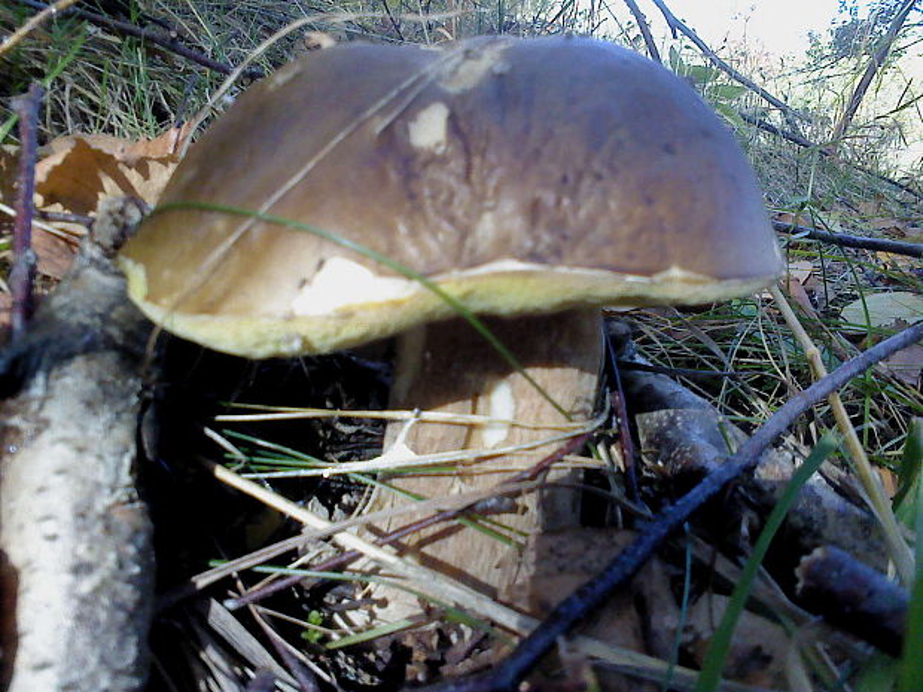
Operator: To pick up the mushroom at column 456, row 234, how wide is it across in inches?
Robot: 5.0 inches
Operator: Which is closest to the camera between the mushroom at column 456, row 234 and the thin branch at column 853, row 450?
Robot: the mushroom
